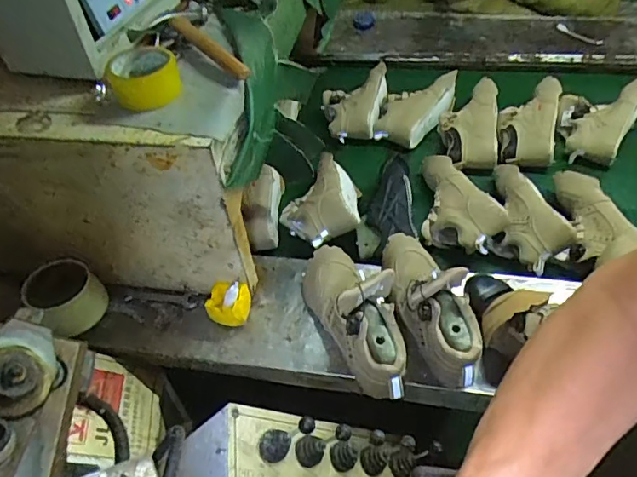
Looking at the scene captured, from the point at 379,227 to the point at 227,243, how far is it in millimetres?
334

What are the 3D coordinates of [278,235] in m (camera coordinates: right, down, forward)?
(-0.083, -0.006, 1.062)

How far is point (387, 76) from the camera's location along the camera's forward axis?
1.31 metres

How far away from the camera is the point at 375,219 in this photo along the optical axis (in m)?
1.01

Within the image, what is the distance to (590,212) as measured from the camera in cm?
97.1

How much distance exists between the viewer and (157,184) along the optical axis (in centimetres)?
73.0

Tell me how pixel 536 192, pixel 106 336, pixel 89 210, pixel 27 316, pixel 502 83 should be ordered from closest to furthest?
pixel 27 316, pixel 89 210, pixel 106 336, pixel 536 192, pixel 502 83

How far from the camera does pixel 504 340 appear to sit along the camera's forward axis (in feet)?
2.60

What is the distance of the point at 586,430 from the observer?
1.096ft

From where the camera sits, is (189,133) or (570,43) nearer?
(189,133)

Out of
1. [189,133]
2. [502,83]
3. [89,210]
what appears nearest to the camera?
[189,133]

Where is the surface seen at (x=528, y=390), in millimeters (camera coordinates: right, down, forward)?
(144, 104, 349)

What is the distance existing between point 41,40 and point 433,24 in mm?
1153

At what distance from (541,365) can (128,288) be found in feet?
2.54

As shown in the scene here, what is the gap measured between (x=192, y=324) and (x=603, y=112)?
988 mm

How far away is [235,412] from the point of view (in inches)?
26.38

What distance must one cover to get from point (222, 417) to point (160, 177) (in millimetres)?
339

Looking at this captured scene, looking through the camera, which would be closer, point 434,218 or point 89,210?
point 89,210

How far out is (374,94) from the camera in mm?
1242

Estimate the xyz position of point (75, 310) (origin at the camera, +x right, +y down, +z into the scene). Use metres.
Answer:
(-0.422, 0.125, 0.883)

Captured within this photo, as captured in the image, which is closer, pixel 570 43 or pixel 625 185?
pixel 625 185

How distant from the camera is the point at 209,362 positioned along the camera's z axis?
845mm

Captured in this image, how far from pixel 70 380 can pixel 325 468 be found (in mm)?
470
